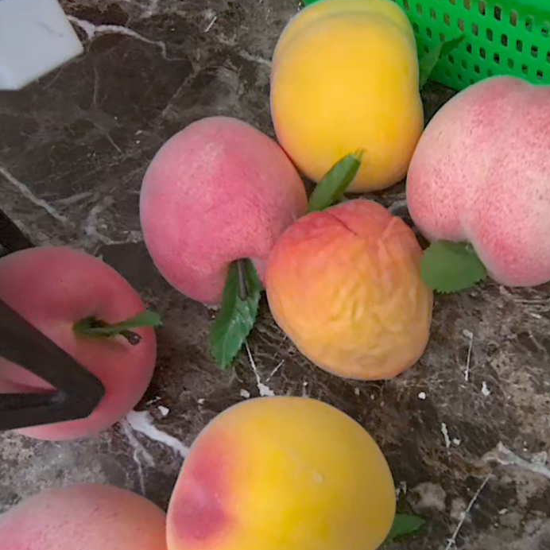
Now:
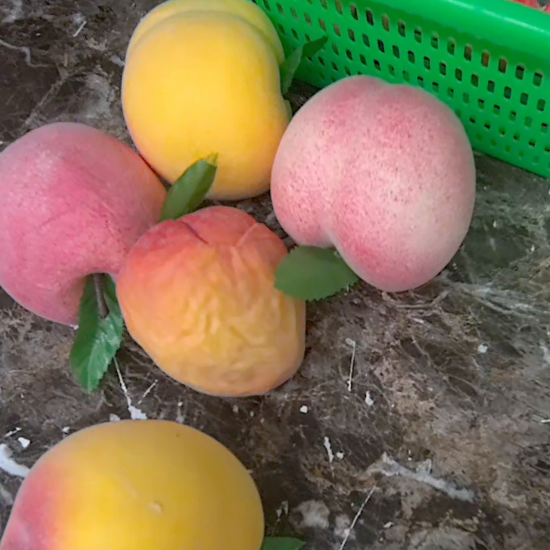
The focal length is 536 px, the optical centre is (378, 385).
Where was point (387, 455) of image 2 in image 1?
[503, 445]
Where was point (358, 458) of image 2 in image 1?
[474, 445]
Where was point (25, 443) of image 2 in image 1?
[164, 411]
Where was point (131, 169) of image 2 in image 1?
[278, 162]
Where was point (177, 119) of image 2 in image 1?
[326, 116]
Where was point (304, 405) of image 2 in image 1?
[422, 392]
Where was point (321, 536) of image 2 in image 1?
[438, 517]
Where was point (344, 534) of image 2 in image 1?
[460, 517]
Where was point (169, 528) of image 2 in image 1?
[327, 497]
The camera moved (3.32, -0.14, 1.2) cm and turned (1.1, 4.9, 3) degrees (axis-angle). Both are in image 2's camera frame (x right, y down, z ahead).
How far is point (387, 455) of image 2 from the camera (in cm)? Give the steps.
In image 1: (503, 445)
Lens distortion: small
Without the rotation = (503, 445) rotated by (-1.1, -4.9, -3) degrees = (459, 449)
Disparity in x = 459 - 387 = 72 px
Pixels from centre = 459 - 378 = 81 px
Depth = (focal length · move right - pixels from centre · move ahead) / disparity = (536 · 3.32 - 81 · 1.2) / 72 = (1779.52 - 97.2) / 72 = 1682.32 / 72 = 23.4 cm
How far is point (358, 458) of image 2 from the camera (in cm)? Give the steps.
In image 1: (474, 445)
Lens distortion: small
Without the rotation = (474, 445) rotated by (-1.1, -4.9, -3) degrees = (431, 451)
Disparity in x = 431 - 358 = 73 px
Pixels from centre = 431 - 378 = 53 px
Depth = (focal length · move right - pixels from centre · move ahead) / disparity = (536 · 3.32 - 53 · 1.2) / 73 = (1779.52 - 63.6) / 73 = 1715.92 / 73 = 23.5 cm
